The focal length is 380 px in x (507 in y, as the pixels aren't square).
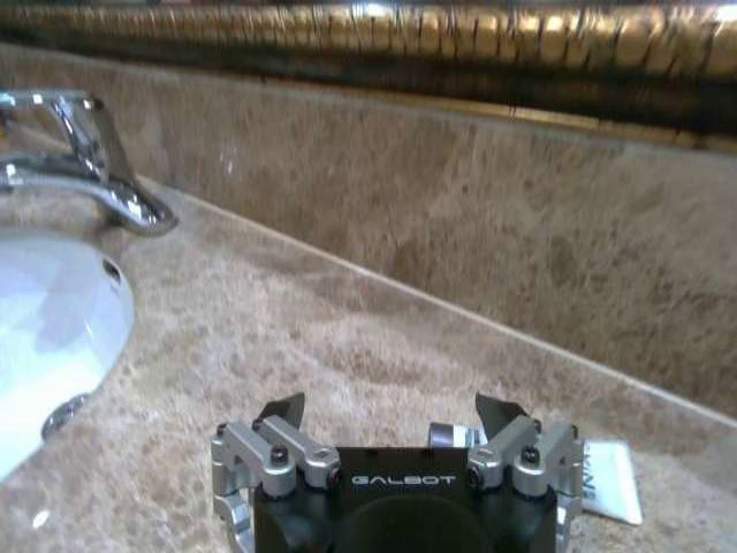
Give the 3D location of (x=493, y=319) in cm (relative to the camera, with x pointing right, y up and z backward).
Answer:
(10.3, -2.2, -31.7)

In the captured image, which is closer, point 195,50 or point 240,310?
point 240,310

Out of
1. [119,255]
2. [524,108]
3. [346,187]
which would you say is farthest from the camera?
[119,255]

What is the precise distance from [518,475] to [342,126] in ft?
0.916

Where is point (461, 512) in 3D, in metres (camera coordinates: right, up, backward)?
(0.026, -0.050, -0.110)

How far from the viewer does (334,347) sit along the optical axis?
0.307 m

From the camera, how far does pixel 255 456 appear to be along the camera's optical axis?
0.412 feet

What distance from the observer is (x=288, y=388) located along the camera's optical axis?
0.910ft

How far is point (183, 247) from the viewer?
43.4 centimetres

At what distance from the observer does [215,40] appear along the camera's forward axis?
1.238 feet

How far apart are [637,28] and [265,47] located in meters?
0.290

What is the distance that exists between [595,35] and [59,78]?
0.803 m

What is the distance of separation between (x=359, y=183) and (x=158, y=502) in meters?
0.241

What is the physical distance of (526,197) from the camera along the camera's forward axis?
0.881 ft

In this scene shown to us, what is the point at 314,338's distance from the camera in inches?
12.43

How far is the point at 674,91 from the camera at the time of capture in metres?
0.199

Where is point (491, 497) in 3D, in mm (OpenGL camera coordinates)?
(38, -50, -117)

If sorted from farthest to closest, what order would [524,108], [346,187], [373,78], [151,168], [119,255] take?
1. [151,168]
2. [119,255]
3. [346,187]
4. [373,78]
5. [524,108]

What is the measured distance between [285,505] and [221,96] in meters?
0.397

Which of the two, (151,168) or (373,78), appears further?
(151,168)

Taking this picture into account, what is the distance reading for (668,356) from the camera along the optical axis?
0.249 metres

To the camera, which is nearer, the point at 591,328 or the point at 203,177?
the point at 591,328

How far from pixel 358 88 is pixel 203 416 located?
0.755 ft
